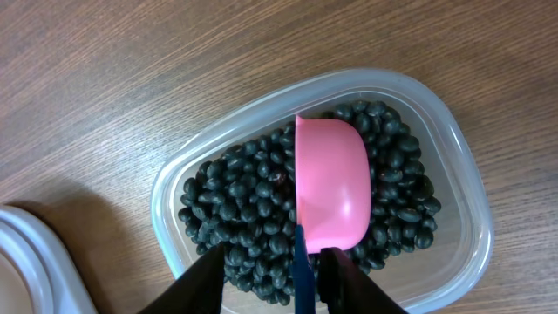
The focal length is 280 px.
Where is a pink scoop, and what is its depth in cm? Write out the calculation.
Location: (334, 194)
Opposite edges: (295, 185), (370, 182)
Apparent size = √((370 - 295)² + (185 - 182)²) = 75 px
Real size ≈ 3.6 cm
Depth = focal length · real size / apparent size = 280 · 3.6 / 75 = 13.4 cm
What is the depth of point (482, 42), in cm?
16.7
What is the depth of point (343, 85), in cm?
12.2
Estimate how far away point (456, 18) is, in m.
0.168
